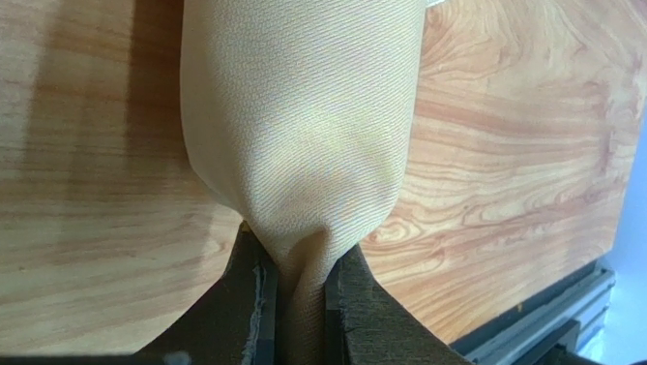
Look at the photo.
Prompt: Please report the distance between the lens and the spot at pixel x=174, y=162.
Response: Close to 0.158 m.

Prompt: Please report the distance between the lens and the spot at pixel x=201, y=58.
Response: Close to 0.116 m.

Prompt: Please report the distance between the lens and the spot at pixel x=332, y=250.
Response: Close to 0.113 m.

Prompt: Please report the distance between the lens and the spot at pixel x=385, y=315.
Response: Close to 0.091 m.

